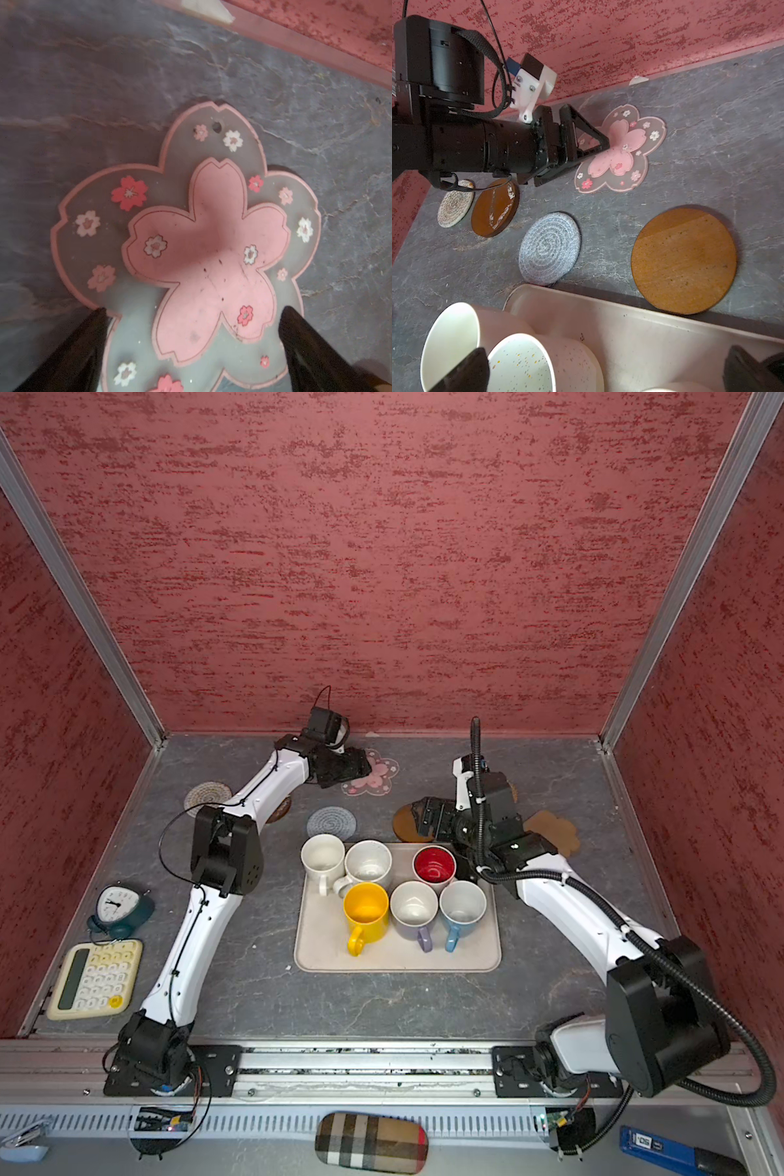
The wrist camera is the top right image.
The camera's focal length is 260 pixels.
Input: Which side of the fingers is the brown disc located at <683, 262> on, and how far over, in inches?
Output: right 3.3 in
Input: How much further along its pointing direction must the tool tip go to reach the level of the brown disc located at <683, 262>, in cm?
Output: 16.2 cm
